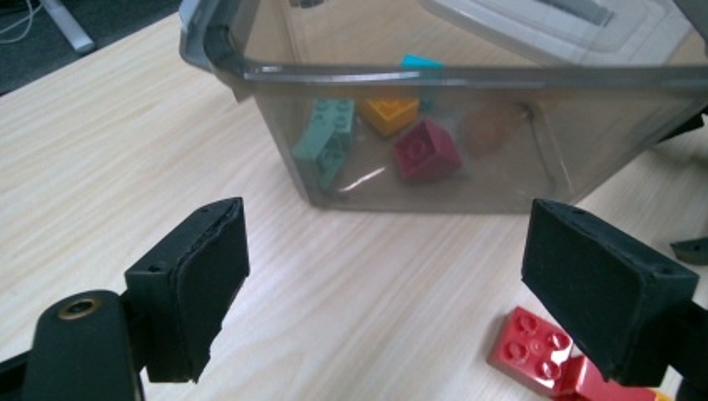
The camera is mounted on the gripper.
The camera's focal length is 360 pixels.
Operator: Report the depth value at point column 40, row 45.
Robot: Roughly 141.4 centimeters
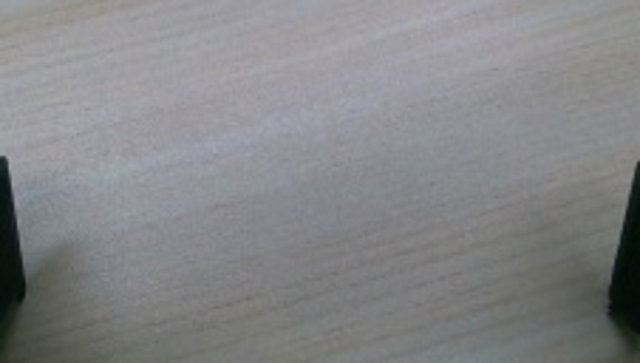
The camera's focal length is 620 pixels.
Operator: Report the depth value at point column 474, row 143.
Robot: Roughly 11.3 centimeters
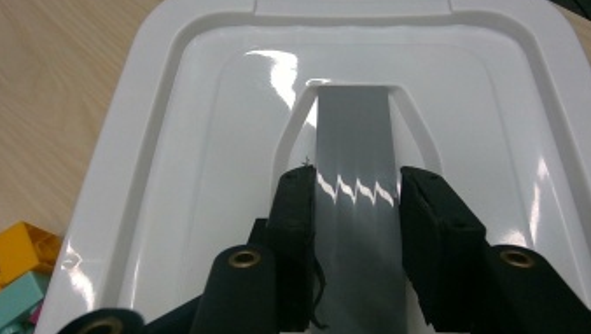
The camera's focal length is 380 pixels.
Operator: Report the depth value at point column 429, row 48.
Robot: Roughly 19.1 centimeters
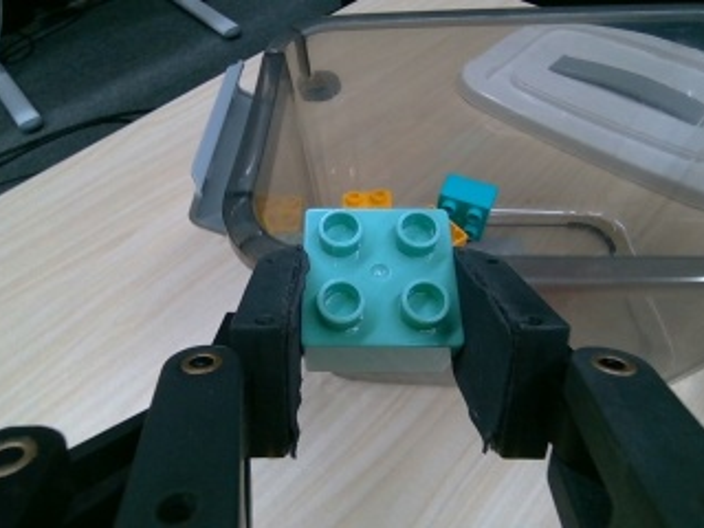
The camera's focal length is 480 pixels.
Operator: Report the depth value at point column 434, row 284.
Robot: Roughly 9.7 centimeters
